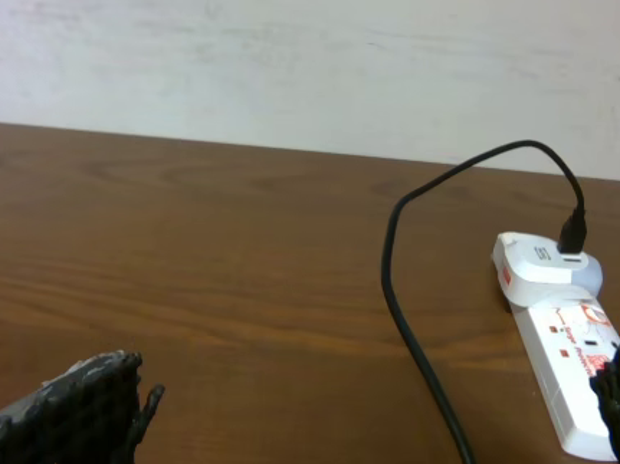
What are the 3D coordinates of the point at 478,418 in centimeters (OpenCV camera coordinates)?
(10.2, 11.4, 27.5)

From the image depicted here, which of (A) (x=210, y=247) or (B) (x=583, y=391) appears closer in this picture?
(B) (x=583, y=391)

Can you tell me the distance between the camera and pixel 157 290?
1.225ft

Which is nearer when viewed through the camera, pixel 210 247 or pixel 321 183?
pixel 210 247

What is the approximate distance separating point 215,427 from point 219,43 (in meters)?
0.439

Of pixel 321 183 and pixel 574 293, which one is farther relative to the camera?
pixel 321 183

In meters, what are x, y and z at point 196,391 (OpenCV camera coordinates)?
(-0.068, 0.097, 0.293)

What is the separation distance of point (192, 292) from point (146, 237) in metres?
0.094

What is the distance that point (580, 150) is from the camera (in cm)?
55.2

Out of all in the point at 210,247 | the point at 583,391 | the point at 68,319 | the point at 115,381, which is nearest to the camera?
the point at 115,381

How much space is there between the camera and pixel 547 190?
1.763 ft

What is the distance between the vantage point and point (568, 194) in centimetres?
53.1

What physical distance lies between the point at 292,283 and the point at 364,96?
285 mm

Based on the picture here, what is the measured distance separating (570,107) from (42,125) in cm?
67.2

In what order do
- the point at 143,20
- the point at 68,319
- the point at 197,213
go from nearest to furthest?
1. the point at 68,319
2. the point at 197,213
3. the point at 143,20

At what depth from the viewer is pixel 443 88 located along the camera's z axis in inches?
21.30

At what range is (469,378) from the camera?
30.1 cm

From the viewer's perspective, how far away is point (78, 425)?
0.079 metres

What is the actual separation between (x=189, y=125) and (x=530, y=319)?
18.64 inches

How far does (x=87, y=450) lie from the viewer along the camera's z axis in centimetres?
8.2

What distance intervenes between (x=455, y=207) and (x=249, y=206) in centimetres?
22.0

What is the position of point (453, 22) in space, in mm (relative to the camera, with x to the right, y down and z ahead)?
(161, -235, 501)

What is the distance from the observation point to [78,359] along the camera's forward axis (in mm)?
315
